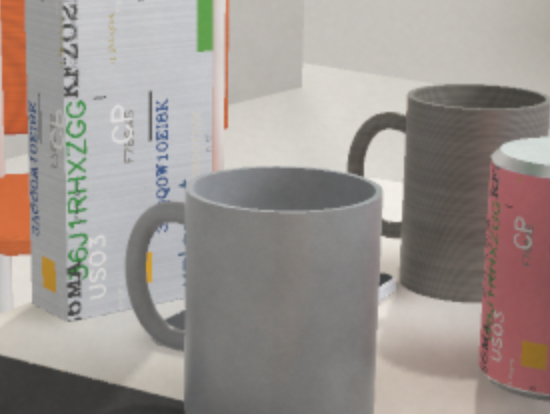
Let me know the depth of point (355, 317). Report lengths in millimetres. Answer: About 673 millimetres.
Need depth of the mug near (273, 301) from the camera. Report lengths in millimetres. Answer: About 658 millimetres.
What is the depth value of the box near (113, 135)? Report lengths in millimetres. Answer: About 819 millimetres.
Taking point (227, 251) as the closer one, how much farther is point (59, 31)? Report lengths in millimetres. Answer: About 131 millimetres.
